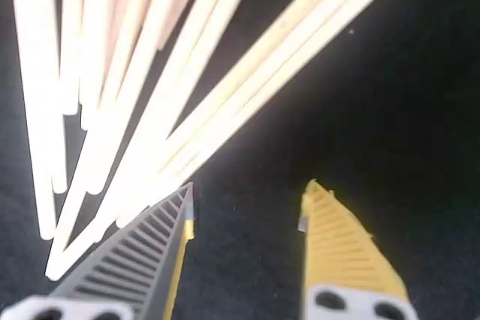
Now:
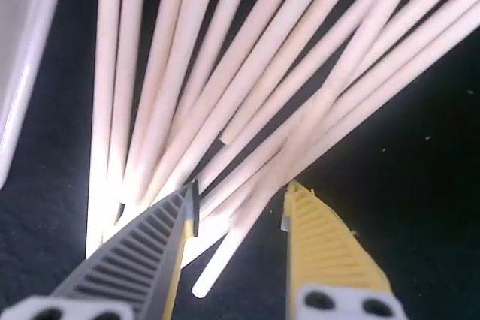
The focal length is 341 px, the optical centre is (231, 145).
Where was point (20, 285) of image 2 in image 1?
out of view
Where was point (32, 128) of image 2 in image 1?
out of view
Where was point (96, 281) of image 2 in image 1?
on the gripper
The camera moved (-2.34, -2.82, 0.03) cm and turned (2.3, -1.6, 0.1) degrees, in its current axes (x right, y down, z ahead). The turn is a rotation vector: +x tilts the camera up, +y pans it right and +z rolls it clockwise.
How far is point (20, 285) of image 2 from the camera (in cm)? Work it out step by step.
In image 1: out of view, so can't triangulate
Depth by eye ≈ 14.3 cm
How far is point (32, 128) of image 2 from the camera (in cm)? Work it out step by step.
In image 1: out of view, so can't triangulate
Depth by eye ≈ 11.8 cm
